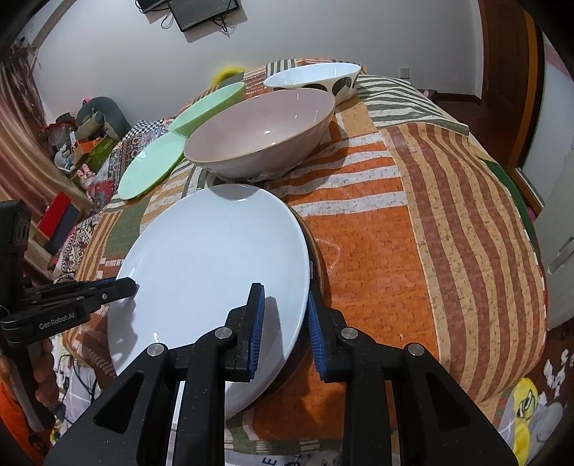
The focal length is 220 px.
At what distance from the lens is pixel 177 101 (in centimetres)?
127.5

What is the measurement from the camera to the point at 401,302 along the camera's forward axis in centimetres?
12.3

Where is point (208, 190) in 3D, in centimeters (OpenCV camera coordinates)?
(-6.7, -4.4, 19.4)

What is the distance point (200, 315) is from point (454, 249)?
0.19m

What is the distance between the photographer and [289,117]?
0.23m

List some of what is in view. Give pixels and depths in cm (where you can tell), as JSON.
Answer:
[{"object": "pinkish-brown bowl", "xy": [265, 133], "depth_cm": 24.2}, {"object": "large white plate", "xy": [215, 272], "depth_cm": 16.0}, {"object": "green bowl", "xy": [208, 108]}, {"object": "green plate", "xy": [150, 169], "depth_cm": 36.4}]

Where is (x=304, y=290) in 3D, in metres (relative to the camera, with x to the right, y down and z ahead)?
(0.012, 0.027, 0.114)

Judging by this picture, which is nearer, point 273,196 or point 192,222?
point 273,196

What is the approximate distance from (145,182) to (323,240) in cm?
34.1

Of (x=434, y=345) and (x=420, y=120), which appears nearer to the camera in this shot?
(x=434, y=345)

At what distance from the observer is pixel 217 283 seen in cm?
15.5

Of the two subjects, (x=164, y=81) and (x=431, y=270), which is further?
(x=164, y=81)

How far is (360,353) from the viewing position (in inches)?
2.56

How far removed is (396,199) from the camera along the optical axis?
155 mm

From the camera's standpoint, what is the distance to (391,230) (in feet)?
0.49

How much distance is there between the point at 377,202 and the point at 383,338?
0.327 ft

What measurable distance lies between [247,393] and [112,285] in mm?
152

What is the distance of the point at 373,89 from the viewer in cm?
26.2
